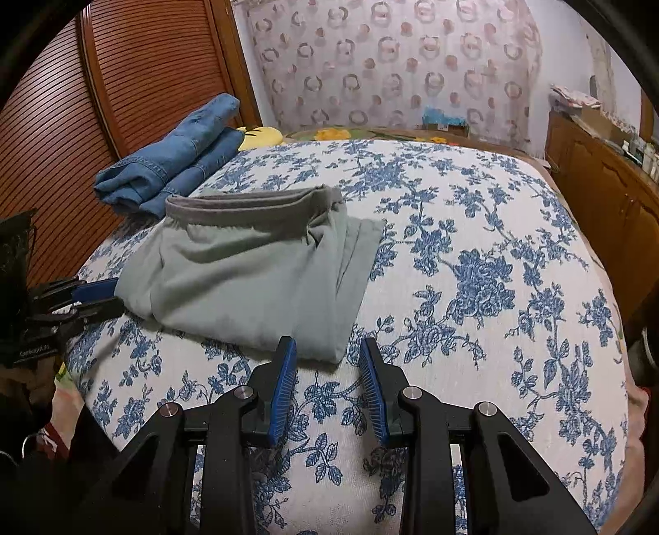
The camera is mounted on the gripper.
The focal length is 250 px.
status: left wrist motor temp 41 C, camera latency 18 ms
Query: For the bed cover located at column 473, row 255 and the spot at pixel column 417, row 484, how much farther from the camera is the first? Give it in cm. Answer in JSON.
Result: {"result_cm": 11.7}
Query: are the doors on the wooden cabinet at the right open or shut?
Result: shut
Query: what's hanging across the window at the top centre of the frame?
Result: a curtain with a ring pattern
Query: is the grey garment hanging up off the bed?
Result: No, it's lying on the bed.
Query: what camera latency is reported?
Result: 18 ms
